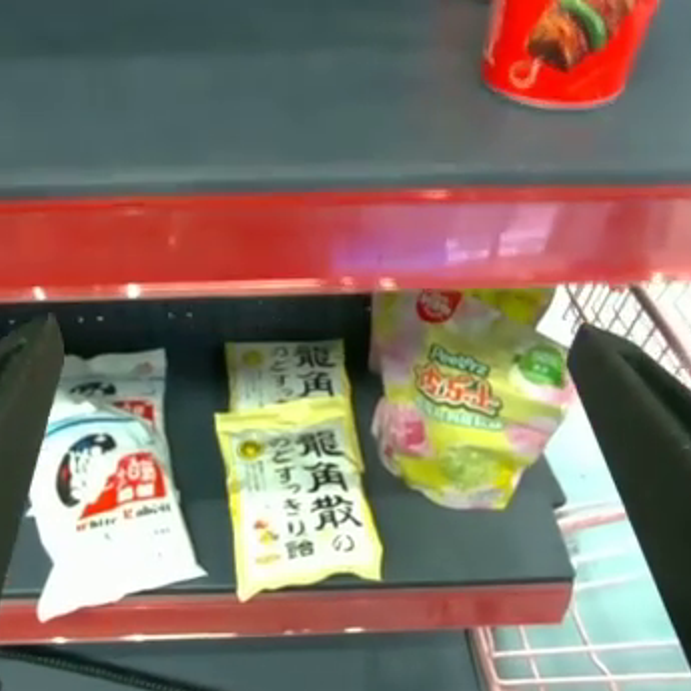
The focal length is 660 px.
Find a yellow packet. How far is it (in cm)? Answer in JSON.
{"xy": [305, 533], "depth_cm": 55.1}
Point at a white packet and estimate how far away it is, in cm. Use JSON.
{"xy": [105, 497], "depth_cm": 54.4}
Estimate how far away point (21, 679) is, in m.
0.82
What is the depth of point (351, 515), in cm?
56.3
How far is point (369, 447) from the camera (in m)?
0.63
